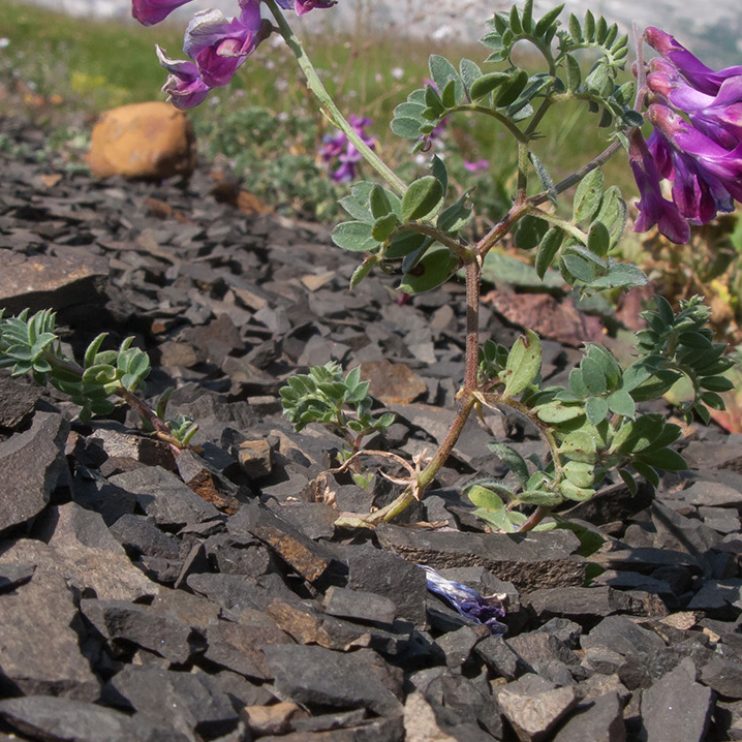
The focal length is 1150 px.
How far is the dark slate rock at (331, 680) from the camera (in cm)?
22.0
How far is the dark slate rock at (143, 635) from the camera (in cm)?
22.4
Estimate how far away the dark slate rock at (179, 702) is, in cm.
21.1
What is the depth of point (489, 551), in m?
0.266
